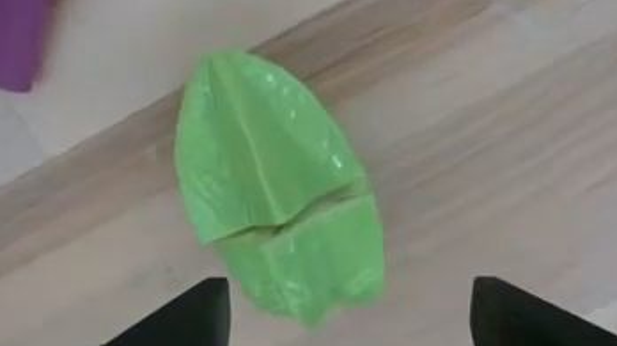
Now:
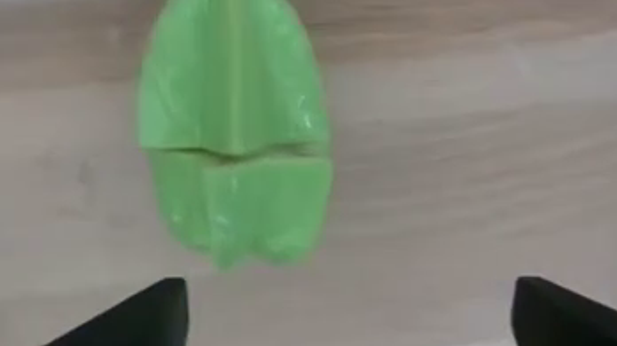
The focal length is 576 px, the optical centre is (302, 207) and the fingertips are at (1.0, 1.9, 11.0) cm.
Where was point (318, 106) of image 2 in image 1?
[342, 146]
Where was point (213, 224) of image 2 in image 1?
[286, 291]
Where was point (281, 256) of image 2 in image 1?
[363, 295]
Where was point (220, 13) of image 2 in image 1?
[224, 101]
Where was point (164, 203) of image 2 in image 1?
[242, 283]
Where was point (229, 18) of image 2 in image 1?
[232, 103]
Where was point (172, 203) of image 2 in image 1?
[249, 281]
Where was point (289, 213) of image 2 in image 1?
[353, 256]
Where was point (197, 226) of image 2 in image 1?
[275, 296]
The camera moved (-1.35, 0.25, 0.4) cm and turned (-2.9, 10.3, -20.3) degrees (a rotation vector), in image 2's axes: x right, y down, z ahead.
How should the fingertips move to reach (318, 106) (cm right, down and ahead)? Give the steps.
Match in image 1: (342, 146)
Lens distortion: small
Corrected for the turn = (342, 146) rotated by (2.9, -10.3, 20.3) degrees = (264, 116)
Disparity in x = 264 - 318 = -54 px
Pixels from centre = 264 - 302 = -38 px
Depth = (focal length · move right - pixels from centre · move ahead) / disparity = (576 · (-1.35) - (-38) · 0.4) / (-54) = (-777.6 - (-15.2)) / (-54) = -762.4 / (-54) = 14.1 cm
Right of the camera = (x - centre x) · depth / focal length = (318 - 302) · 14.1 / 576 = 0.4 cm
Down from the camera = (y - centre y) · depth / focal length = (106 - 207) · 14.1 / 576 = -2.5 cm
Offset = (right, down, depth) - fingertips = (0.4, -2.5, 14.1) - (1.0, 1.9, 11.0) = (-0.6, -4.4, 3.1) cm
Is that point where the fingertips would close? no
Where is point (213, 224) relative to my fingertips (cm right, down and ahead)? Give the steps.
Match in image 1: (286, 291)
Lens distortion: small
Corrected for the turn = (286, 291) rotated by (2.9, -10.3, 20.3) degrees = (159, 234)
Disparity in x = 159 - 213 = -54 px
Pixels from centre = 159 - 302 = -143 px
Depth = (focal length · move right - pixels from centre · move ahead) / disparity = (576 · (-1.35) - (-143) · 0.4) / (-54) = (-777.6 - (-57.2)) / (-54) = -720.4 / (-54) = 13.3 cm
Right of the camera = (x - centre x) · depth / focal length = (213 - 302) · 13.3 / 576 = -2.1 cm
Down from the camera = (y - centre y) · depth / focal length = (224 - 207) · 13.3 / 576 = 0.4 cm
Offset = (right, down, depth) - fingertips = (-2.1, 0.4, 13.3) - (1.0, 1.9, 11.0) = (-3.1, -1.5, 2.3) cm
Is that point where the fingertips would close? no
